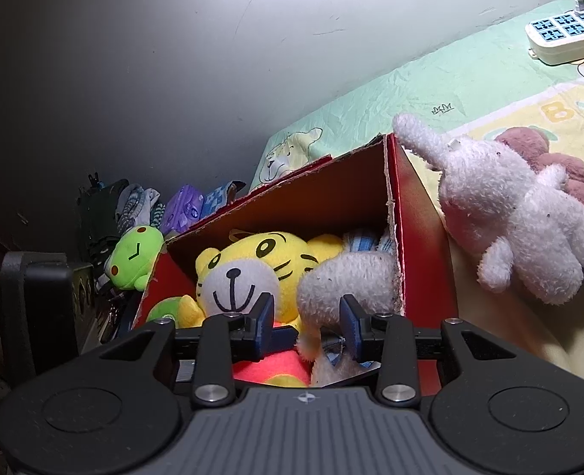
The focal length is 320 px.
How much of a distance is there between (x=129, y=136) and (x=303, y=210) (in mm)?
702

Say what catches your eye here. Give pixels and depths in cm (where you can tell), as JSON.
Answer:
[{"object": "yellow tiger plush", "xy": [260, 265], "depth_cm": 25.1}, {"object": "white power strip", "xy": [576, 35]}, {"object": "green frog plush", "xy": [133, 256], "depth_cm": 53.3}, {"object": "red cardboard box", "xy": [418, 209]}, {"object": "blue bow", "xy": [359, 241], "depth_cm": 25.3}]

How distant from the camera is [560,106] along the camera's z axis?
0.787 feet

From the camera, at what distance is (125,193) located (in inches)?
29.32

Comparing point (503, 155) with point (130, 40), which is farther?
point (130, 40)

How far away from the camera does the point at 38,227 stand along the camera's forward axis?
1.294 meters

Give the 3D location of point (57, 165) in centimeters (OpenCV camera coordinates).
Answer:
(-83.6, -23.9, 88.9)

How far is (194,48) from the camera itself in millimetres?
547

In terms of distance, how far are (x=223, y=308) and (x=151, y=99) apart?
62.6cm

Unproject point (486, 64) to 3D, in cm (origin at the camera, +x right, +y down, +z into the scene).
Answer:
(28.6, -25.4, 35.7)

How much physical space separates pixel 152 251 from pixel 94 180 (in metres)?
0.548

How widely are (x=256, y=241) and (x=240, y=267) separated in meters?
0.028

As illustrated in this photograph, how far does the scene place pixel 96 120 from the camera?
2.365ft

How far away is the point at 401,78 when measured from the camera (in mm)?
482

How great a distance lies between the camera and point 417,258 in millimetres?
164

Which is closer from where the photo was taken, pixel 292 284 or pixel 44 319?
pixel 44 319

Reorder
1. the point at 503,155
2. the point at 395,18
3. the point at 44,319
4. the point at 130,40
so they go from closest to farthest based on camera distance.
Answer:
the point at 44,319
the point at 503,155
the point at 395,18
the point at 130,40

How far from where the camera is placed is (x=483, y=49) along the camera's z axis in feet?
1.232
